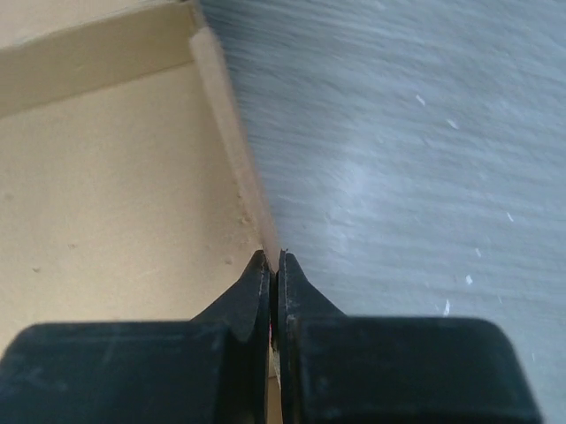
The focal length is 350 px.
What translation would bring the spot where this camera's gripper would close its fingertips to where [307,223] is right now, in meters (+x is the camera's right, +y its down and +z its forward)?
(0.017, -0.014, 0.029)

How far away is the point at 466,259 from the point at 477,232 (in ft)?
0.053

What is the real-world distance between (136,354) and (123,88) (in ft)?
0.484

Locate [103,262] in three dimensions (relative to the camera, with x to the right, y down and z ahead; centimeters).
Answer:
(-8.7, 2.3, 17.1)

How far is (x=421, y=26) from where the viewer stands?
0.153m

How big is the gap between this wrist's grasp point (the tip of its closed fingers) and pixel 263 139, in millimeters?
56

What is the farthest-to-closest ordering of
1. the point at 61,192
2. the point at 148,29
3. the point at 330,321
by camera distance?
the point at 61,192 → the point at 148,29 → the point at 330,321

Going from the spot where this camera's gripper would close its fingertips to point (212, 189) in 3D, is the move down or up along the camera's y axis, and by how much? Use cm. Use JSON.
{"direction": "up", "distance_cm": 3.1}

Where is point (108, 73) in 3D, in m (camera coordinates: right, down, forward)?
(-0.073, -0.061, 0.148)

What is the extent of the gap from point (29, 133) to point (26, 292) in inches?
3.11

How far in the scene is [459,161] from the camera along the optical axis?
0.175m

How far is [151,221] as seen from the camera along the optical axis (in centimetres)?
16.8

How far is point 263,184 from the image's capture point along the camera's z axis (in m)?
0.169

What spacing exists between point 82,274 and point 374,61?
173 millimetres

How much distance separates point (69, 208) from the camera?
0.163 metres

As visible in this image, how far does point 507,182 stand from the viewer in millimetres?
181

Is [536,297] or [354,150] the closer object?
[354,150]

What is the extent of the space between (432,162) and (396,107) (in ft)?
0.113

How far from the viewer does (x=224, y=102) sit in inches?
6.12

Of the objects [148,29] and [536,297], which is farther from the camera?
[536,297]

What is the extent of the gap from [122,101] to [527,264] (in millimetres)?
232

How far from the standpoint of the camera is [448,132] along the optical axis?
17.0 centimetres

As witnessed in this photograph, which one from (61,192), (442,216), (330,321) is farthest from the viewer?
(442,216)

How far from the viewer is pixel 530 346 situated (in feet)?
0.718

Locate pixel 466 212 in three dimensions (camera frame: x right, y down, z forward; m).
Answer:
(0.101, -0.002, 0.185)

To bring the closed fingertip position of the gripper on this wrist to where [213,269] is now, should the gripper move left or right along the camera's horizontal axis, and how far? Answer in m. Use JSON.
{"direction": "left", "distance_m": 0.031}

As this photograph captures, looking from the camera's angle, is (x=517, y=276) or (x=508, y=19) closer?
(x=508, y=19)
